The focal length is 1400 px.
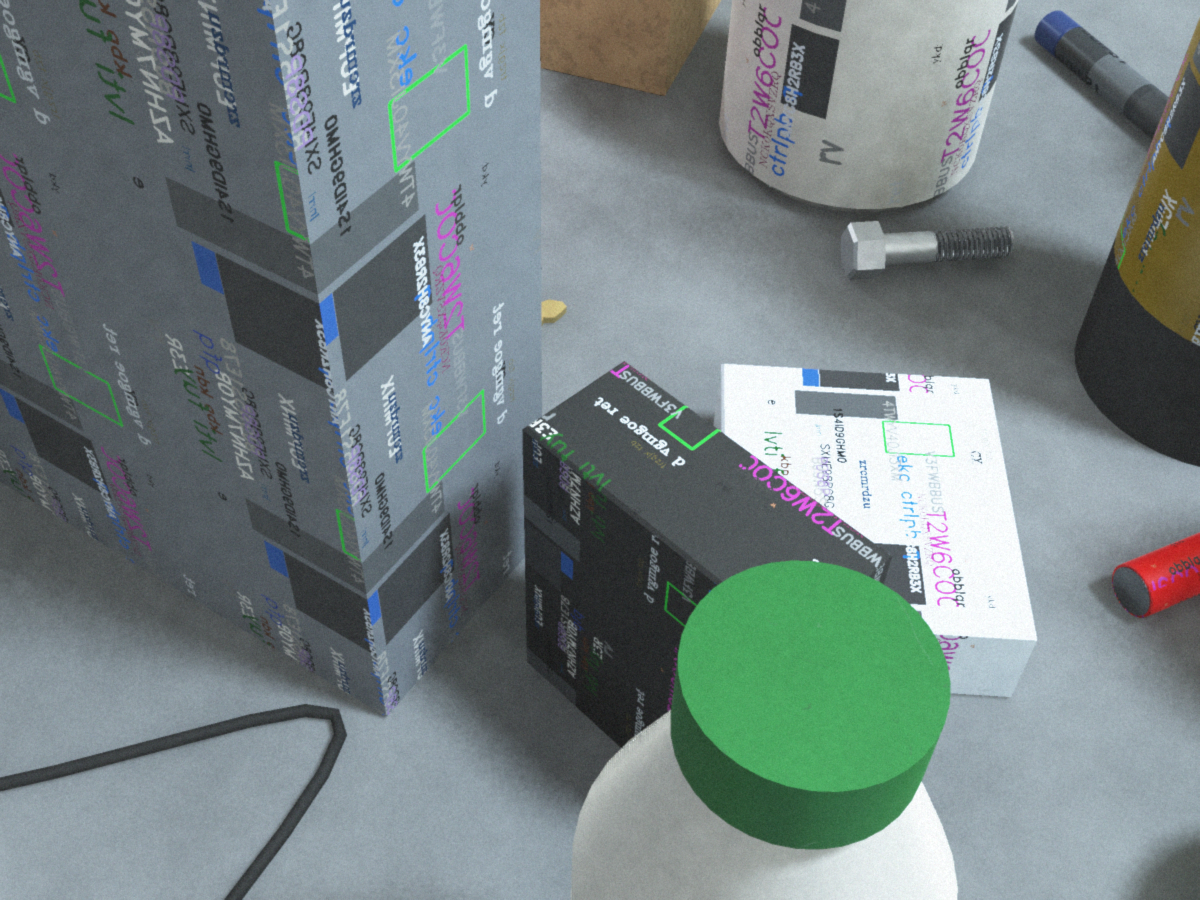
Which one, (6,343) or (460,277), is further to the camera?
(6,343)

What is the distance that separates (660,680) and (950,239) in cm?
20.8

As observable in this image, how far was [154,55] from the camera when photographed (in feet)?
0.70

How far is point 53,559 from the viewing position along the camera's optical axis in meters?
0.36

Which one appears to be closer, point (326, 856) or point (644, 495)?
point (644, 495)

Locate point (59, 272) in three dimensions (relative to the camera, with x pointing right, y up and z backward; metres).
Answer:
(-0.107, 0.035, -0.277)

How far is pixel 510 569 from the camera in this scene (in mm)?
356

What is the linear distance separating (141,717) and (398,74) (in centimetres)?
17.7

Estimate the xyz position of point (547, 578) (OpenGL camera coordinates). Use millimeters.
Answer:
(-11, -28, -306)

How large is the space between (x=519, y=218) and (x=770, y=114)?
18.8cm

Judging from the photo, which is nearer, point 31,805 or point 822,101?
point 31,805

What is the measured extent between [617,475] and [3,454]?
18.0 cm

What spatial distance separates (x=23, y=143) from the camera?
252 millimetres

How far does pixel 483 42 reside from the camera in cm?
24.1

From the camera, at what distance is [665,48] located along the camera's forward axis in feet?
1.60

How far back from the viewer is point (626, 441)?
27.5cm

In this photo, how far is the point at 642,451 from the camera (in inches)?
10.77
